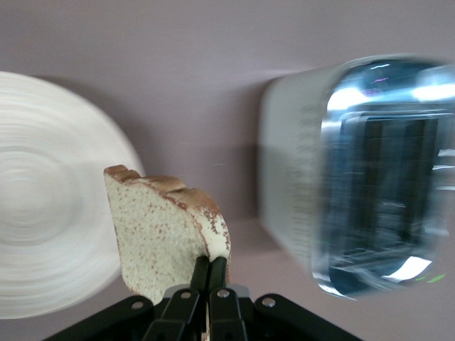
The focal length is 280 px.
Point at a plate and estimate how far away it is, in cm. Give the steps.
Pixel: (59, 141)
Edge pixels: (71, 92), (71, 305)
Span in pixels = 305 − 92 = 213 px
Physical span ≈ 28.2 cm
Depth = focal length × physical span / span in pixels = 280 × 28.2 / 213 = 37.1 cm
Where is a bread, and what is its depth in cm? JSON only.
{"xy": [169, 224], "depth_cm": 16.7}
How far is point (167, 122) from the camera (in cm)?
37.7
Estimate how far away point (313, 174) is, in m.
0.267
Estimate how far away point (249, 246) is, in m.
0.450
